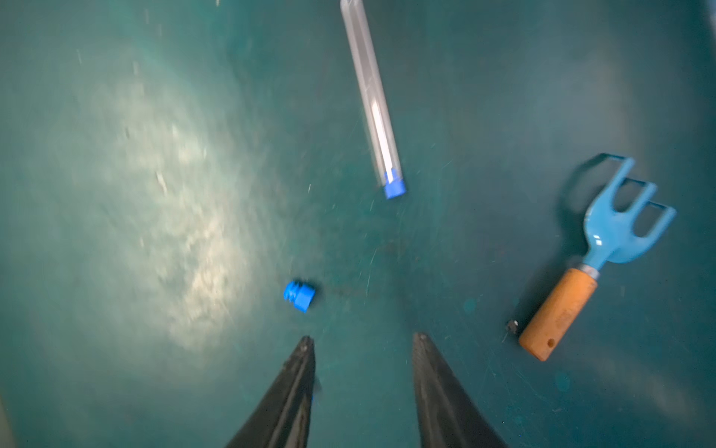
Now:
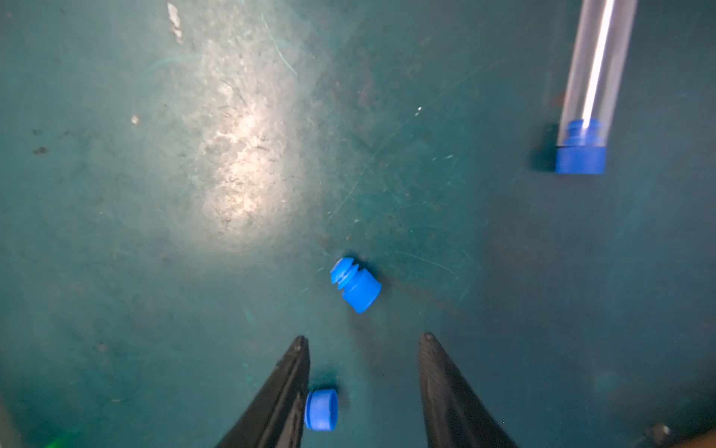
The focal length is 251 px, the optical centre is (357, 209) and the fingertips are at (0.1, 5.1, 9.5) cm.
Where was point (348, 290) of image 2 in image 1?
[295, 300]
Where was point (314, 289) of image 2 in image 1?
[276, 311]
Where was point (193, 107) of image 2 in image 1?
[179, 225]
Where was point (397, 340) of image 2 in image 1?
[338, 326]
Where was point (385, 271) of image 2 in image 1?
[318, 283]
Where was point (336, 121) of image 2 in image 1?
[265, 207]
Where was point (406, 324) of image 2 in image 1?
[340, 312]
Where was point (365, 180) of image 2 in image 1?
[291, 233]
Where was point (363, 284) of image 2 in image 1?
[303, 293]
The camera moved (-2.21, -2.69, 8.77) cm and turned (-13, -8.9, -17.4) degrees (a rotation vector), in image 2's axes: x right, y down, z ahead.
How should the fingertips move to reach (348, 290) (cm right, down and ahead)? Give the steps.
Match in image 1: (295, 300)
Lens distortion: small
With the camera's turn undone = (295, 300) rotated by (13, 8.9, 17.4) degrees = (322, 223)
Parallax in y = 223 - 290 = -67 px
Pixels from centre = 223 - 209 = 14 px
Depth = (focal length · move down - pixels from centre · move ahead) / parallax = (251 · (-2.69) - 14 · 8.77) / (-67) = (-675.19 - 122.78) / (-67) = -797.97 / (-67) = 11.9 cm
Right of the camera ≈ -0.5 cm
Down from the camera ≈ 3.6 cm
From the fingertips = (right, down, depth) - fingertips = (-0.5, 3.6, 11.9) - (0.1, 5.1, 9.5) = (-0.6, -1.5, 2.4) cm
Is that point where the fingertips would close? no
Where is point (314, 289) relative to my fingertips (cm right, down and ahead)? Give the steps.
Match in image 1: (276, 311)
Lens distortion: small
With the camera's turn undone = (276, 311) rotated by (13, 8.9, 17.4) degrees = (304, 227)
Parallax in y = 227 - 289 = -62 px
Pixels from centre = 227 - 209 = 18 px
Depth = (focal length · move down - pixels from centre · move ahead) / parallax = (251 · (-2.69) - 18 · 8.77) / (-62) = (-675.19 - 157.86) / (-62) = -833.05 / (-62) = 13.4 cm
Right of the camera ≈ -2.3 cm
Down from the camera ≈ 4.0 cm
From the fingertips = (right, down, depth) - fingertips = (-2.3, 4.0, 13.4) - (0.1, 5.1, 9.5) = (-2.4, -1.1, 3.9) cm
Is that point where the fingertips would close? no
